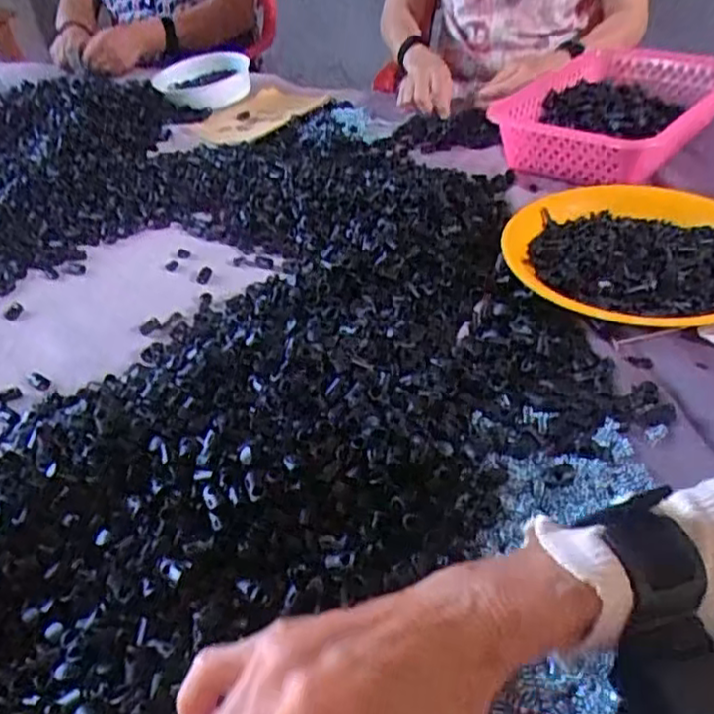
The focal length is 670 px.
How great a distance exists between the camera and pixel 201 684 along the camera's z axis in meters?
0.259

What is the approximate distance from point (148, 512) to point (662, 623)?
12.19 inches

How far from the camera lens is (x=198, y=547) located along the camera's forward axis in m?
0.412

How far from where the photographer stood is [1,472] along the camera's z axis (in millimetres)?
459

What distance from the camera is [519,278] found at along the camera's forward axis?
0.621m

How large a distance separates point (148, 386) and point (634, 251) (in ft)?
1.519

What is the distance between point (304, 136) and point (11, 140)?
0.436 metres

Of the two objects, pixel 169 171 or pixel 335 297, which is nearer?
pixel 335 297

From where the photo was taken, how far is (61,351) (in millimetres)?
655

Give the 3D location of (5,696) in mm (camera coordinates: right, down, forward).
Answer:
(-194, 187, 370)

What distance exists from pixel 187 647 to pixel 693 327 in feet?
1.477

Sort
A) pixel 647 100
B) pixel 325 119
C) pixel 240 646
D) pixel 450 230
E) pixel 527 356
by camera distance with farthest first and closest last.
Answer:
1. pixel 325 119
2. pixel 647 100
3. pixel 450 230
4. pixel 527 356
5. pixel 240 646

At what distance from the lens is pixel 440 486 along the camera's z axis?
44.2cm

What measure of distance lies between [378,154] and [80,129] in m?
0.435

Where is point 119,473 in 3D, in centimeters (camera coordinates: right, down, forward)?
(-16.3, 8.0, 46.0)

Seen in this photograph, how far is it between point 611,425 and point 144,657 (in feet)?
1.157

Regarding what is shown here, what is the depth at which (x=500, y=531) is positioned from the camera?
1.410 feet

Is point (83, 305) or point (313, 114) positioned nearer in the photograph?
point (83, 305)

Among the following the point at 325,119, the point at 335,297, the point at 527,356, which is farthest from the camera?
the point at 325,119

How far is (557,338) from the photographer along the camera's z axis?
57.3 cm

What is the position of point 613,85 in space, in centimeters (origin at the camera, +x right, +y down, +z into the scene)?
(35.9, -38.0, 93.8)

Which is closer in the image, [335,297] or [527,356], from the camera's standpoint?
[527,356]

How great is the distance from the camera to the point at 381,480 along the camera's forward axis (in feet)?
1.414
